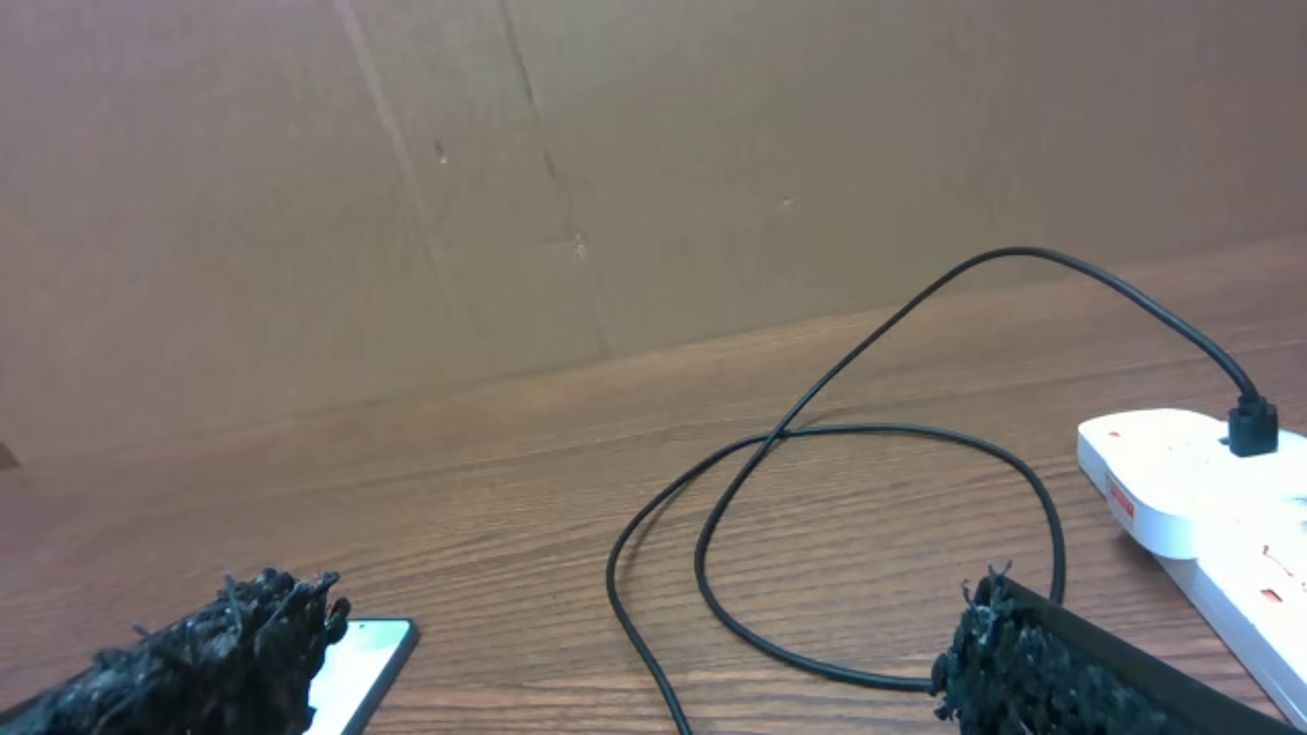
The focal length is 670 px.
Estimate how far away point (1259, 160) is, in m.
0.510
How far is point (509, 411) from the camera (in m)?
0.618
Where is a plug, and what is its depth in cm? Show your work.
Position in the image: (1254, 419)
Endpoints: (1252, 397), (1252, 456)
Span in the image = 456 - 397 = 59 px
Physical span ≈ 2.3 cm
Distance from the camera = focal length * physical span / span in the image = 670 * 2.3 / 59 = 26.1 cm
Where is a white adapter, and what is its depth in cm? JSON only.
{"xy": [1209, 503], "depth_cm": 25.1}
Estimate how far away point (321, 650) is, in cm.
9.6
